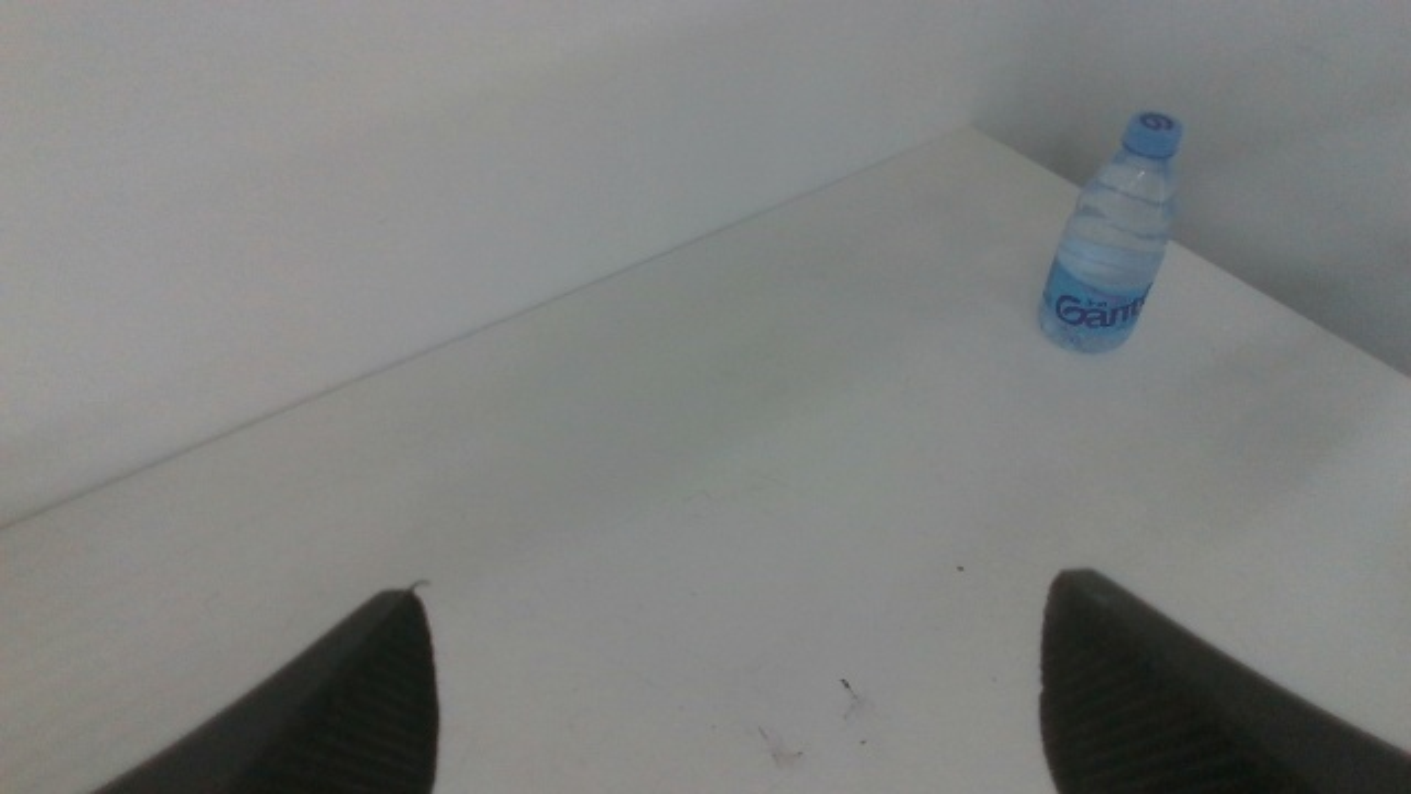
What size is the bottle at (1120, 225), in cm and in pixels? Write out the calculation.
Actual size ≈ 16.2 cm
Opposite edges: (1073, 348), (1163, 115)
Size in pixels = √((1163 − 1073)² + (348 − 115)²) = 250 px
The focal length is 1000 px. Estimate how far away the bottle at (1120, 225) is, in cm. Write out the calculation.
Depth = focal length × actual size / size in pixels = 1000 × 16.2 / 250 = 64.8 cm
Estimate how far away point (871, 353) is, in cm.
69.1
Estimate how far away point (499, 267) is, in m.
0.697
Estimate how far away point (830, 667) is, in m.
0.519
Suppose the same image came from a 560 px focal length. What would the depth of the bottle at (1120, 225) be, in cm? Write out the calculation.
Depth = focal length × actual size / size in pixels = 560 × 16.2 / 250 = 36.3 cm
